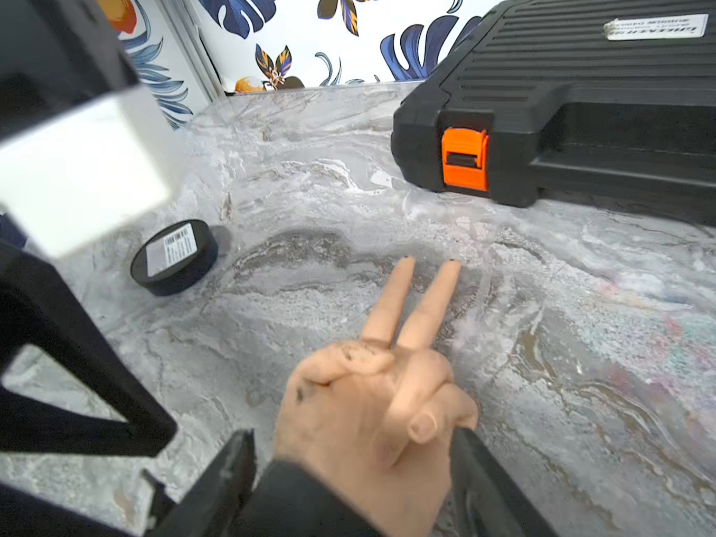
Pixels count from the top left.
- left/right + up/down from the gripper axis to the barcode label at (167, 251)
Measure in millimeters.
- Move 188 millimeters left and 71 millimeters down.
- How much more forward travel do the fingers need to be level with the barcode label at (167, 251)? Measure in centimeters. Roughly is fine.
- That'd be 25 centimeters.
